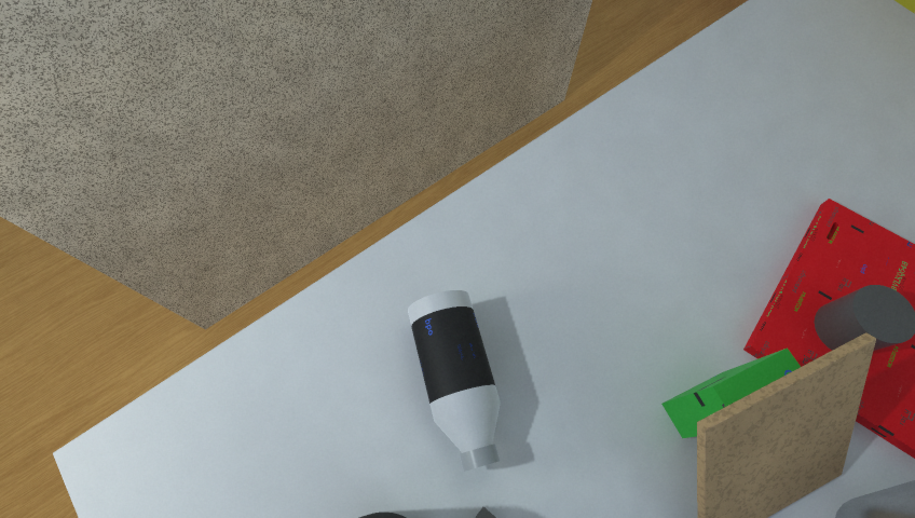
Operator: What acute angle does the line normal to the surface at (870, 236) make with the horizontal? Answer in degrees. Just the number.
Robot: 90
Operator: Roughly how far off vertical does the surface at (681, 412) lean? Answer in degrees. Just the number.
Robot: 0
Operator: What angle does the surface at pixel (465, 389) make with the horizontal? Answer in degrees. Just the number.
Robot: 4
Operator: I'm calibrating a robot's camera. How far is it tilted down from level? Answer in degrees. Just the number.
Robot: 67
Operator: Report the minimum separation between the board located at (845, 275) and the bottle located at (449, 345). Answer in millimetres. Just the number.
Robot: 230
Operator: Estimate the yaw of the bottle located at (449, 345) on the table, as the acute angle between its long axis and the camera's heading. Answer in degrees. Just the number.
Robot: 14
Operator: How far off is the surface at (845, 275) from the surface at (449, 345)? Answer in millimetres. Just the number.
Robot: 379
